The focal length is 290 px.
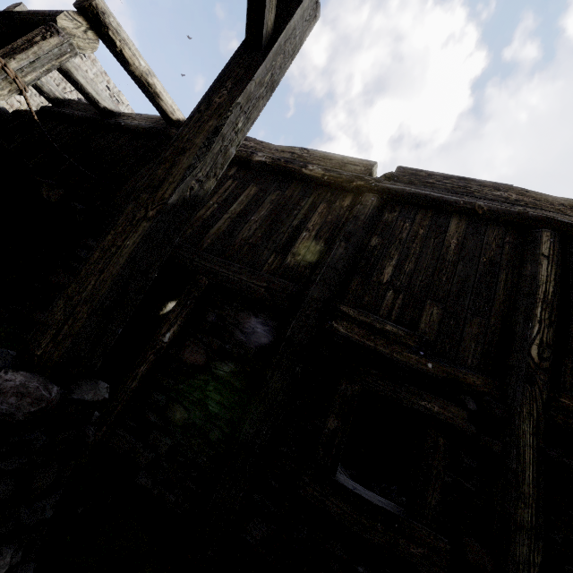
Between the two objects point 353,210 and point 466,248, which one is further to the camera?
point 353,210

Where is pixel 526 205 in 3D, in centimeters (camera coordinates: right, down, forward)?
(348, -117, 415)

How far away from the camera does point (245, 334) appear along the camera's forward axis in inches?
147

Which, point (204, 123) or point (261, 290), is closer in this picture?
point (204, 123)

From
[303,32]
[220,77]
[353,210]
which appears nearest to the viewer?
[220,77]

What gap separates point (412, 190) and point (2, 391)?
198 inches

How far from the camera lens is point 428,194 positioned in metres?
4.43

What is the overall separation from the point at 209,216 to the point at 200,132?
3.08 m

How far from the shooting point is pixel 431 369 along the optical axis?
10.6ft

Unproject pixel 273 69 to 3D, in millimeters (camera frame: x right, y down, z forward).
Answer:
(-105, -1752, 2312)

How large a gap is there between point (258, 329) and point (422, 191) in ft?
10.9

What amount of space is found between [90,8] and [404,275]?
6.12 m

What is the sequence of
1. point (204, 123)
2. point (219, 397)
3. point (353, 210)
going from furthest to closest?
point (353, 210)
point (219, 397)
point (204, 123)

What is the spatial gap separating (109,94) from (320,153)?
17.8 meters

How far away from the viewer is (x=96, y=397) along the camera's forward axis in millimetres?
1716

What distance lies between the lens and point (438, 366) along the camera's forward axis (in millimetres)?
3223

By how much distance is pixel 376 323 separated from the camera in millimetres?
3525

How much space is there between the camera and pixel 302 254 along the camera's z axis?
14.0ft

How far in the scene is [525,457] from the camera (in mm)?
2633

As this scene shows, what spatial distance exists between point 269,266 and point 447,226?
265 centimetres

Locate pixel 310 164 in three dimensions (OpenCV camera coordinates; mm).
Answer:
(433, -2231, 5230)

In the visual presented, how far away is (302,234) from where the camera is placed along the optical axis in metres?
4.47

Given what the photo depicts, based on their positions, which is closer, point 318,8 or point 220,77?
point 220,77
